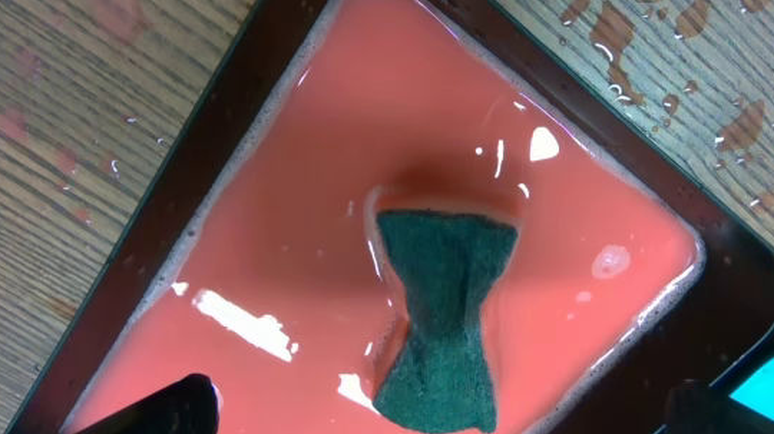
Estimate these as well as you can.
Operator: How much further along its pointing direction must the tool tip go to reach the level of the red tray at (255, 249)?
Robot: 9.1 cm
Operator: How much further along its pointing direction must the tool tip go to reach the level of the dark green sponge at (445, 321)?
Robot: 6.4 cm
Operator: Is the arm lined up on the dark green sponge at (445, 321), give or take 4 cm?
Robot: Yes
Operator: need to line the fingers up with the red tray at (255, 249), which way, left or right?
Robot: Left
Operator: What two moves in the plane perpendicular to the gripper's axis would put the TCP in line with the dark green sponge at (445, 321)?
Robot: Right: 0.1 cm; down: 2.8 cm
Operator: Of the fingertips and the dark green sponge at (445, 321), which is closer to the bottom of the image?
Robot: The fingertips
